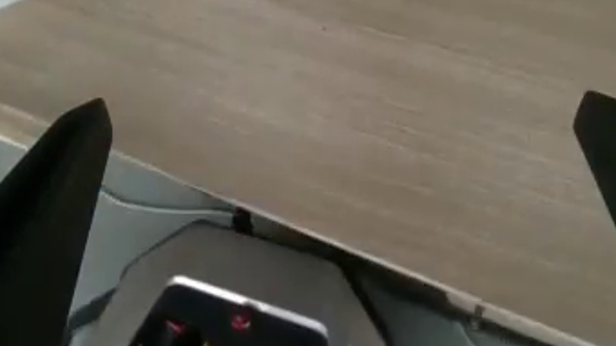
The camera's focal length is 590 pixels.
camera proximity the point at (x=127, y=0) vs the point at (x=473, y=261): the point at (x=473, y=261)
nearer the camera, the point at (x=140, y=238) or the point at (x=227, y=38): the point at (x=227, y=38)
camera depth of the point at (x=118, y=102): 434 millimetres
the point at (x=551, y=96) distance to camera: 368 millimetres
